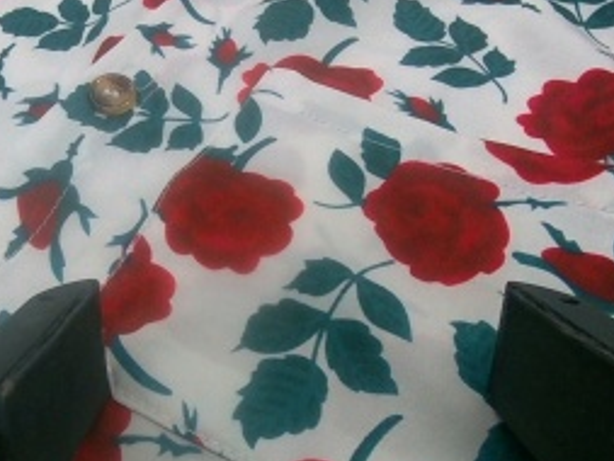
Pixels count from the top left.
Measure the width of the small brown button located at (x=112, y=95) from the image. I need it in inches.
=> 0.5 inches.
